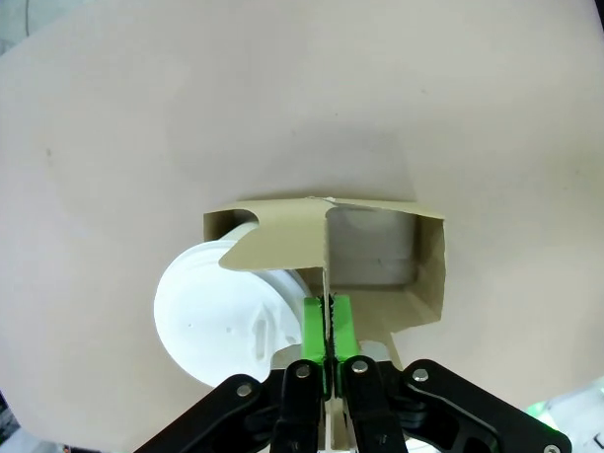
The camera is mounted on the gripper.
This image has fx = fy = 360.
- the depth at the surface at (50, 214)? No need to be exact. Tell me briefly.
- Roughly 359 mm from the viewpoint.
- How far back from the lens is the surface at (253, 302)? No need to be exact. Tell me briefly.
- Maybe 208 mm.
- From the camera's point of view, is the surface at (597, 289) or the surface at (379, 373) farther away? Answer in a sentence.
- The surface at (597, 289) is further.
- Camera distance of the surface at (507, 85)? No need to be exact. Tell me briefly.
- 301 mm or so.
